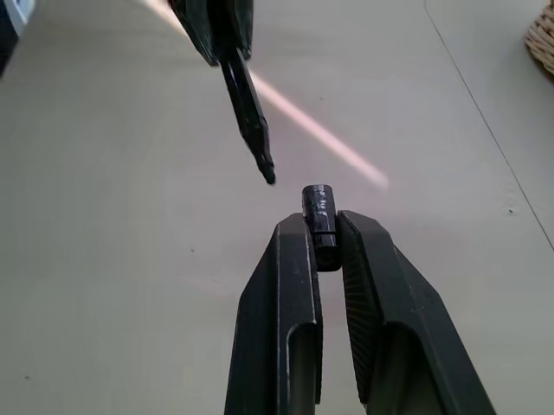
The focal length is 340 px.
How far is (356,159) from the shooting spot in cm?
25.4

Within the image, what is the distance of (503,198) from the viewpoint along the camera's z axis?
0.859ft

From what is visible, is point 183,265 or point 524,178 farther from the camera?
point 524,178

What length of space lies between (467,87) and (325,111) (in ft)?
0.531

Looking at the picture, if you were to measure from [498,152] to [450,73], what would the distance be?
99mm

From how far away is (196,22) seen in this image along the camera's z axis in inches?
5.18

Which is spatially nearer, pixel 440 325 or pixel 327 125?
pixel 440 325

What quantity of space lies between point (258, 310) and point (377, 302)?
2.2 cm

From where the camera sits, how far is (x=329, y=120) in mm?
269

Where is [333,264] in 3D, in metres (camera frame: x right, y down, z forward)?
(0.017, 0.016, 0.095)

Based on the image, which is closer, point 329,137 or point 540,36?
point 329,137

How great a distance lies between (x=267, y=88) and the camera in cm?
27.2

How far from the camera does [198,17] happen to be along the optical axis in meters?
0.131

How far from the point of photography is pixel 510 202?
0.857 feet

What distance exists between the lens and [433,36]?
1.187ft

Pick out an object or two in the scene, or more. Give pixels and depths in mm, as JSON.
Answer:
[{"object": "cap", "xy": [318, 212], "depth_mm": 104}]

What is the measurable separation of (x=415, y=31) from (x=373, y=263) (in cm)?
37.6

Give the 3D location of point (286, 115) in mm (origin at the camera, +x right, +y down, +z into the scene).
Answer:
(10, -70, 262)
